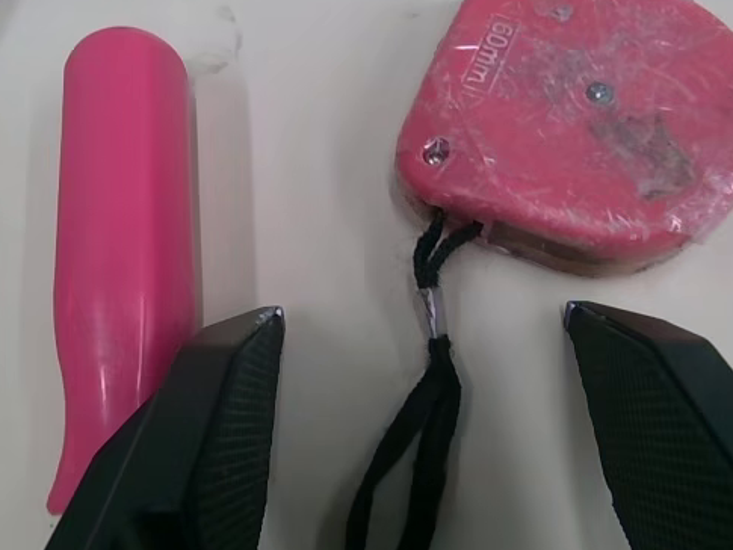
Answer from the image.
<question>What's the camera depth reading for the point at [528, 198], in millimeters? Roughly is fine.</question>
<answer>98</answer>
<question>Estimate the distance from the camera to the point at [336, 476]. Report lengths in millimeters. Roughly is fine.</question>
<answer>97</answer>
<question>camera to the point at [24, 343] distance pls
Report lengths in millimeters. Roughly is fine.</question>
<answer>110</answer>
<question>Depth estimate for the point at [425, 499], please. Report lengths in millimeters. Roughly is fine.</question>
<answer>94</answer>
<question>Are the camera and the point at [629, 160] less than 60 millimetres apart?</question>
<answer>nope</answer>
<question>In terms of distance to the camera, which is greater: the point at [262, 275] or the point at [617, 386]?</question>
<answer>point at [262, 275]</answer>
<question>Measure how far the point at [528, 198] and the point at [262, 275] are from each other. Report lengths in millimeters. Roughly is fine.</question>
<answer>50</answer>
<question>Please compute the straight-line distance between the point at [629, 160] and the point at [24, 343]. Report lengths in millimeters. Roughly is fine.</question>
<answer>113</answer>
